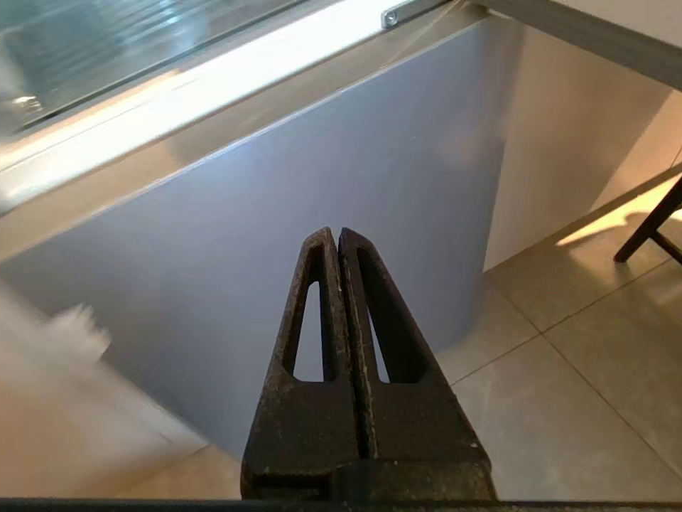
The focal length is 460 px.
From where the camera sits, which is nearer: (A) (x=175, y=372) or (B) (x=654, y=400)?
(A) (x=175, y=372)

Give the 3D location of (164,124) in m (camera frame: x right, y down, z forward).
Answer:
(-0.180, -0.134, 0.451)

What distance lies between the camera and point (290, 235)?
0.556 metres

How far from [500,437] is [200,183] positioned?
33.10 inches

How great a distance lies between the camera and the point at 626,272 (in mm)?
1165

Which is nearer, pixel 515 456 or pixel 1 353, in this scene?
pixel 1 353

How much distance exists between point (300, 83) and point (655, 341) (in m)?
1.012

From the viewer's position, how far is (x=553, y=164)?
2.971ft

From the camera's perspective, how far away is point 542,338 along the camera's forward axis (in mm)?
1090

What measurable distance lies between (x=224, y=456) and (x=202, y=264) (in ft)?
2.254

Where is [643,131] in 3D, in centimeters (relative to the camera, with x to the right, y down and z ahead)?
(61.7, -25.5, 99.5)

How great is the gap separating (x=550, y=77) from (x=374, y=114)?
363mm

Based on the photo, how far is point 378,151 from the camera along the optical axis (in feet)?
1.753

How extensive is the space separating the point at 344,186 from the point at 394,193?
0.281 feet

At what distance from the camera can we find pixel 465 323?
1.037 meters

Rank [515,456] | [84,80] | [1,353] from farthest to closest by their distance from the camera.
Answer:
[515,456] > [1,353] > [84,80]

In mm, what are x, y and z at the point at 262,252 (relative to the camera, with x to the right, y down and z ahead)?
(-96, -4, 551)

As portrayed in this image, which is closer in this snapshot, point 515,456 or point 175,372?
point 175,372

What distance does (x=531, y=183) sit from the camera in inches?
35.76

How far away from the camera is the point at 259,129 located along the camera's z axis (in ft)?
1.430

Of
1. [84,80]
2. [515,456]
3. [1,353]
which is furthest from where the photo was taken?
[515,456]

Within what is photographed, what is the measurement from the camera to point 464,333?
1077 millimetres

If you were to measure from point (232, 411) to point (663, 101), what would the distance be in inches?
39.79
